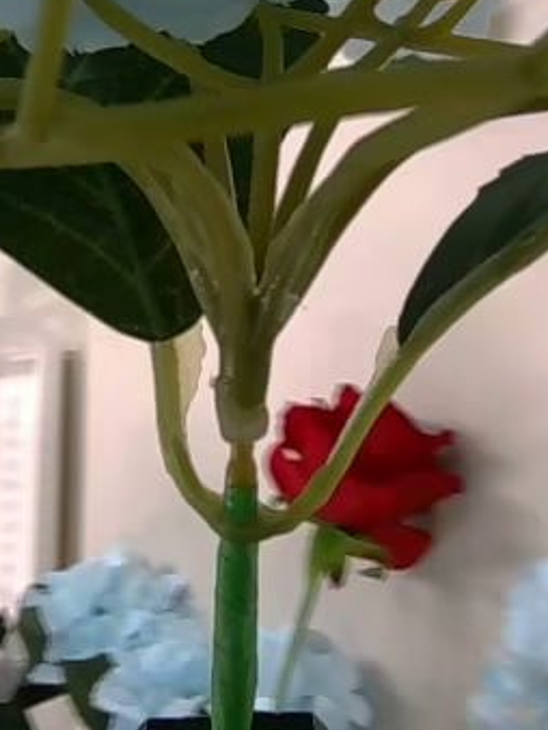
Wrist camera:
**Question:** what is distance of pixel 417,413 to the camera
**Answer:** It's about 16.8 inches away.

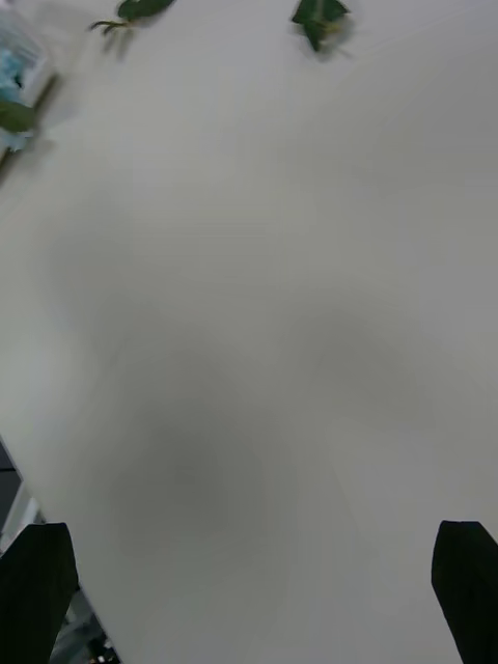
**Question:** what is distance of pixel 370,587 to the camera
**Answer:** It's about 11.4 inches away.

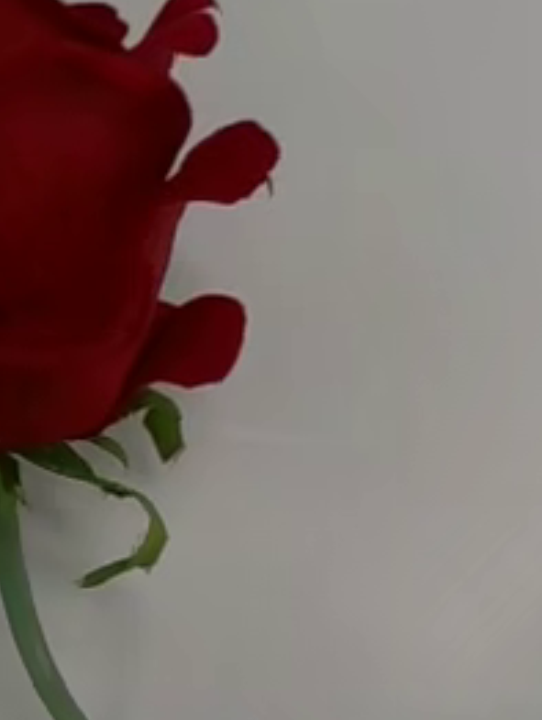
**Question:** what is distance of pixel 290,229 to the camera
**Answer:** It's about 8.6 inches away.

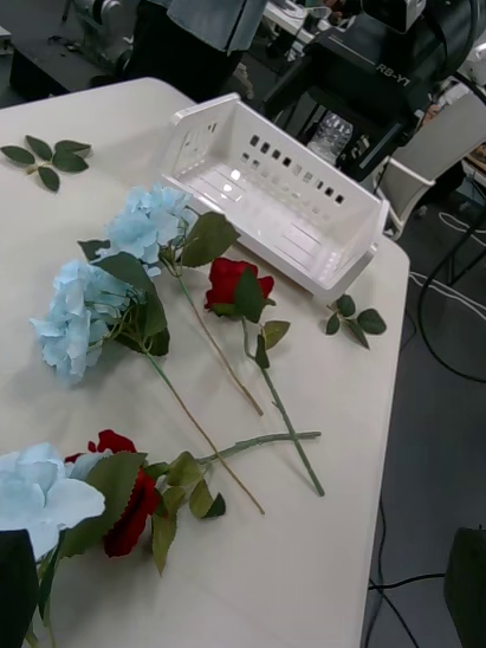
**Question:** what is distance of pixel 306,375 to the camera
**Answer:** It's about 24.4 inches away.

